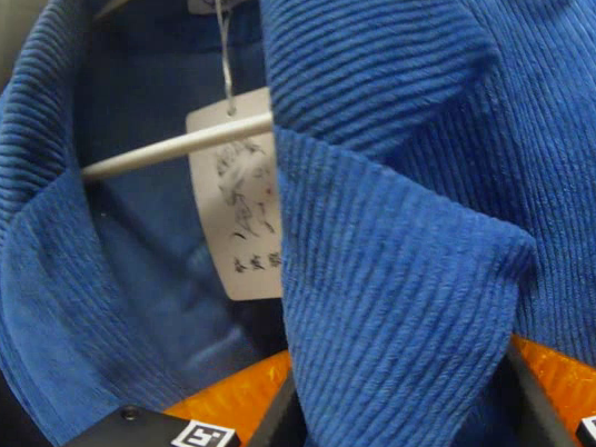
Distance from the paper tag at x=235, y=205 to the spot at pixel x=158, y=93? In inches, please. Don't use digits.
=> Three inches.
In three-dimensional space, how far apart are the spot at pixel x=533, y=122 and the spot at pixel x=177, y=37? In inches, please. Don't use digits.
=> Seven inches.
Which one is more distant from the lens: the paper tag at x=235, y=205 or the spot at pixel x=395, y=42?
=> The paper tag at x=235, y=205.
In this picture, how far from the camera is the spot at pixel x=254, y=79? In inches, please. Don't use digits.
=> Six inches.
Would you say the spot at pixel x=158, y=93 or the spot at pixel x=533, y=122 is farther from the camera?
=> The spot at pixel x=158, y=93.
